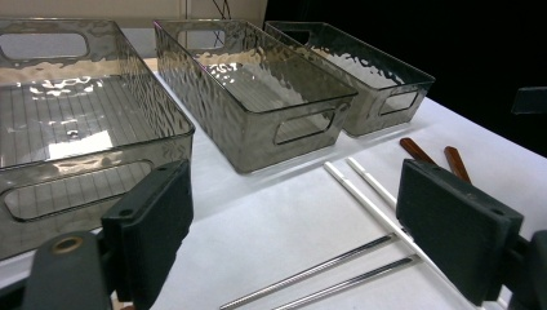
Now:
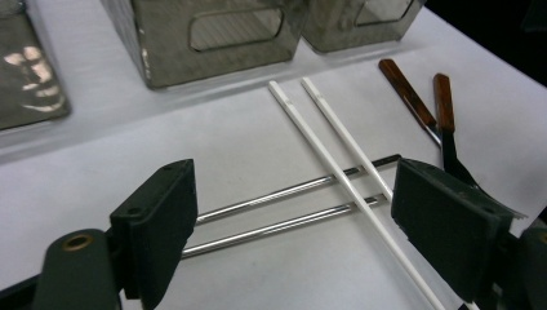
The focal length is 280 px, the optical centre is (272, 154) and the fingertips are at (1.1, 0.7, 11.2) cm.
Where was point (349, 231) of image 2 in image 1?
[417, 279]
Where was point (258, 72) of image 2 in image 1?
[313, 155]
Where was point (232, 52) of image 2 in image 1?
[298, 142]
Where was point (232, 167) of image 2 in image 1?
[316, 231]
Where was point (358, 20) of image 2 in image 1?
[381, 111]
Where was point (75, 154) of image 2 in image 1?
[201, 227]
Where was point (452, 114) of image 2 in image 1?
[468, 178]
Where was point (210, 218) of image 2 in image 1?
[311, 273]
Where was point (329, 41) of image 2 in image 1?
[360, 128]
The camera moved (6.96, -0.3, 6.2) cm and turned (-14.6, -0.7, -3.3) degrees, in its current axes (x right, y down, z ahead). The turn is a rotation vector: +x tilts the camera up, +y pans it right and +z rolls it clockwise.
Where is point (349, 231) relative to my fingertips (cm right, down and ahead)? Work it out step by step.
Same point in image 1: (417, 279)
Lens distortion: small
Without the rotation = (417, 279) rotated by (14.6, 0.7, 3.3) degrees = (405, 209)
Shift in x = 405 − 349 = 56 px
Pixels from centre = 405 − 272 = 133 px
Depth = (focal length × move right − pixels from centre × move ahead) ÷ shift = (280 × 6.96 − 133 × 6.2) ÷ 56 = (1948.8 − 824.6) ÷ 56 = 1124.2 ÷ 56 = 20.1 cm
Right of the camera = (x − centre x) × depth ÷ focal length = (349 − 272) × 20.1 ÷ 280 = 5.5 cm
Down from the camera = (y − centre y) × depth ÷ focal length = (231 − 154) × 20.1 ÷ 280 = 5.5 cm
Offset = (right, down, depth) − fingertips = (5.5, 5.5, 20.1) − (1.1, 0.7, 11.2) = (4.4, 4.8, 8.9) cm
Is that point where the fingertips would close? no
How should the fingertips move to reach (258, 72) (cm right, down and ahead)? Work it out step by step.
Same point in image 1: (313, 155)
Lens distortion: small
Without the rotation = (313, 155) rotated by (14.6, 0.7, 3.3) degrees = (320, 85)
Shift in x = 320 − 258 = 62 px
Pixels from centre = 320 − 272 = 48 px
Depth = (focal length × move right − pixels from centre × move ahead) ÷ shift = (280 × 6.96 − 48 × 6.2) ÷ 62 = (1948.8 − 297.6) ÷ 62 = 1651.2 ÷ 62 = 26.6 cm
Right of the camera = (x − centre x) × depth ÷ focal length = (258 − 272) × 26.6 ÷ 280 = -1.3 cm
Down from the camera = (y − centre y) × depth ÷ focal length = (72 − 154) × 26.6 ÷ 280 = -7.8 cm
Offset = (right, down, depth) − fingertips = (-1.3, -7.8, 26.6) − (1.1, 0.7, 11.2) = (-2.4, -8.5, 15.4) cm
Is that point where the fingertips would close? no
